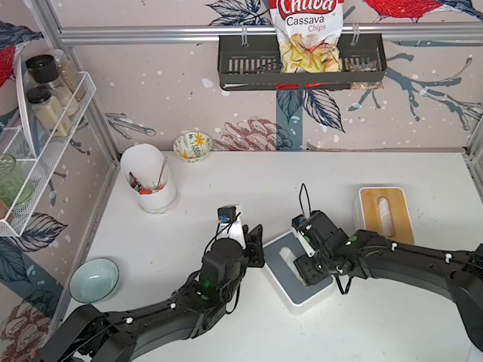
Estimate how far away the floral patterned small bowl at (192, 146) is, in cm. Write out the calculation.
Edge pixels: (172, 146), (212, 146)
True size ≈ 12.5 cm
Apparent size = 212 − 172 = 40 px
Focal length ≈ 380 px
Distance from the camera = focal length × true size / apparent size = 380 × 12.5 / 40 = 118.8 cm
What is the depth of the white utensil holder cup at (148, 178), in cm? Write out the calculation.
Edge pixels: (137, 143), (159, 213)
True size ≈ 20.2 cm
Apparent size = √((159 − 137)² + (213 − 143)²) = 73 px
Distance from the camera = focal length × true size / apparent size = 380 × 20.2 / 73 = 105.2 cm
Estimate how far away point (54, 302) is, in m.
0.94
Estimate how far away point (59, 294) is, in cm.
96.5
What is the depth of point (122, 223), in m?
1.07
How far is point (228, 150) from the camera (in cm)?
126.1
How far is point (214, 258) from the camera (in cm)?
65.4
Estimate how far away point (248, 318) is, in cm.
88.6
